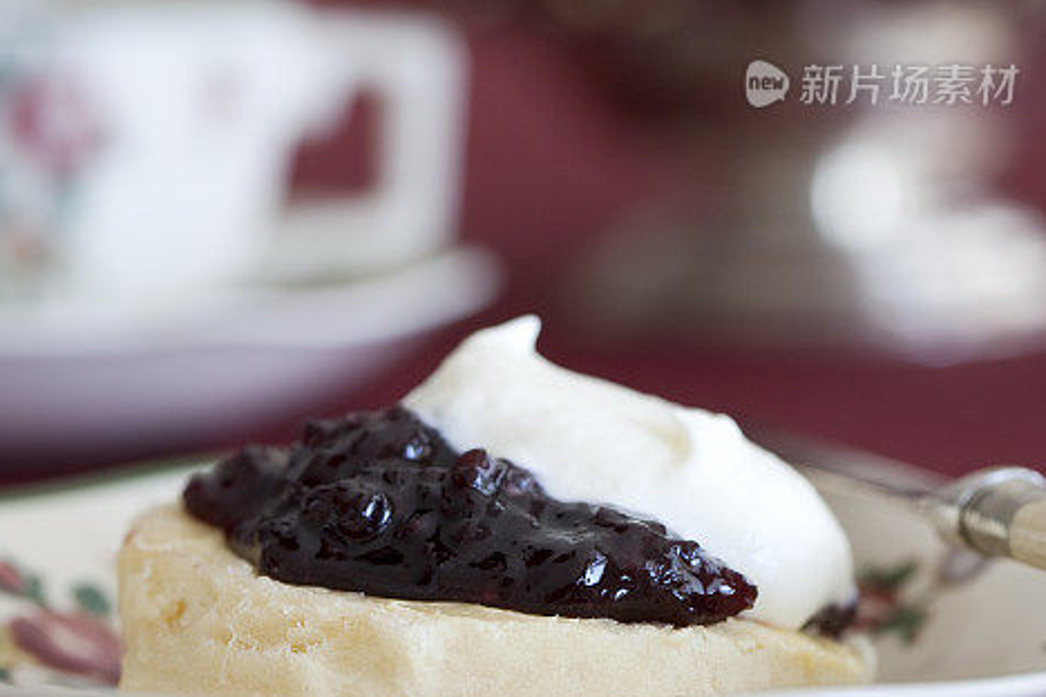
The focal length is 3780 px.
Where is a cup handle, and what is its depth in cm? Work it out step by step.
Pixel: (401, 148)
Opposite edges: (349, 271), (419, 16)
Apparent size = sqrt((419 - 349)^2 + (271 - 16)^2) = 264 px
Real size ≈ 4.1 cm
Distance = focal length * real size / apparent size = 3780 * 4.1 / 264 = 58.7 cm
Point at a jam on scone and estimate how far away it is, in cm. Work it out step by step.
Pixel: (452, 528)
Opposite edges: (197, 474), (752, 590)
Apparent size = sqrt((752 - 197)^2 + (590 - 474)^2) = 567 px
Real size ≈ 5.2 cm
Distance = focal length * real size / apparent size = 3780 * 5.2 / 567 = 34.7 cm
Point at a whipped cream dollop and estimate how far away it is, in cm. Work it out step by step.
Pixel: (644, 465)
Opposite edges: (443, 363), (850, 573)
Apparent size = sqrt((850 - 443)^2 + (573 - 363)^2) = 458 px
Real size ≈ 4.4 cm
Distance = focal length * real size / apparent size = 3780 * 4.4 / 458 = 36.3 cm
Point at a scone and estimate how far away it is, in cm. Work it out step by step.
Pixel: (495, 555)
Opposite edges: (119, 568), (843, 541)
Apparent size = sqrt((843 - 119)^2 + (568 - 541)^2) = 725 px
Real size ≈ 6.7 cm
Distance = focal length * real size / apparent size = 3780 * 6.7 / 725 = 34.9 cm
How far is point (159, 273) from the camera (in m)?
0.558
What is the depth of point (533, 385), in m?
0.369
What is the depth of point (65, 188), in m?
0.543
